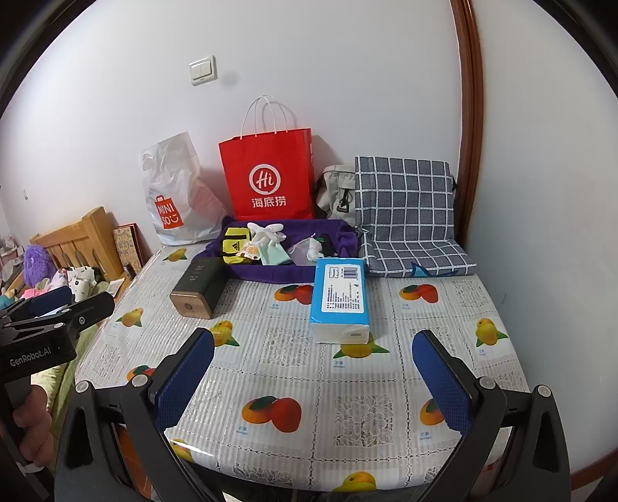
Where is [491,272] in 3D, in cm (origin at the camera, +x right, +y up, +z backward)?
(52.2, -2.9, -55.9)

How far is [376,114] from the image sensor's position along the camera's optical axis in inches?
22.56

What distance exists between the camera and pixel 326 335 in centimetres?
35.6

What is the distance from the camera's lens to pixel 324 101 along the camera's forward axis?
0.563 metres

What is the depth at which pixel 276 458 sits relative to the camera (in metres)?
0.224

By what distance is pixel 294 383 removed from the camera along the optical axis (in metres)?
0.317

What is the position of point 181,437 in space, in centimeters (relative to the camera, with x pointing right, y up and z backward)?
(-19.1, -25.2, -23.5)

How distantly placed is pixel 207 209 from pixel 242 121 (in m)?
0.288

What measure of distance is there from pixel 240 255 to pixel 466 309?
0.497 meters

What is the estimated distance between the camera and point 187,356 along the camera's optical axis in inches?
3.14

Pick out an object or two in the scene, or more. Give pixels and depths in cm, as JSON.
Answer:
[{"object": "blue tissue pack", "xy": [340, 297], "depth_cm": 37.3}, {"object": "purple cloth tray", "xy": [270, 272], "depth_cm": 48.7}, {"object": "dark tin box", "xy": [199, 288], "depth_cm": 40.3}]

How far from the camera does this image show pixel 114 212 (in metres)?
0.795

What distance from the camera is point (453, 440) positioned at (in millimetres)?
212

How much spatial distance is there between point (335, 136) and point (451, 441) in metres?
0.745

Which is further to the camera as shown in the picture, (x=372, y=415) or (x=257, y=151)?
(x=257, y=151)

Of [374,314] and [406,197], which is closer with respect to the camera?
[374,314]

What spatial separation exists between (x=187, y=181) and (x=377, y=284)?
522mm

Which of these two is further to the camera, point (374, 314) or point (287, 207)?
point (287, 207)
